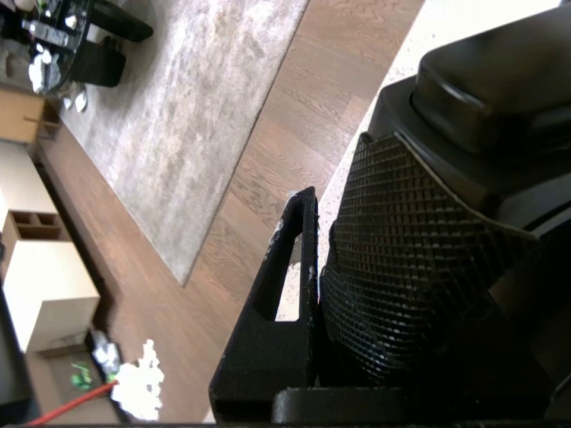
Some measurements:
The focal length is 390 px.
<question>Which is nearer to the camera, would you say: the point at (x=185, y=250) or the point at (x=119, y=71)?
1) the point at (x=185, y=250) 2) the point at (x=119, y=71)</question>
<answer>1</answer>
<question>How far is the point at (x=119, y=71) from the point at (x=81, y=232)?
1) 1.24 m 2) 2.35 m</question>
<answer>1</answer>
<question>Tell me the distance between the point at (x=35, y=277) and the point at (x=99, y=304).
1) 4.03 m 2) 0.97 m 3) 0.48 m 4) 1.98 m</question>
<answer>3</answer>
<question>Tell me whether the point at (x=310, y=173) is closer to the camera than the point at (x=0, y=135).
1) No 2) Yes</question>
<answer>2</answer>
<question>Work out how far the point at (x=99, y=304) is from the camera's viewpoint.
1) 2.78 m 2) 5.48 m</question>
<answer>1</answer>
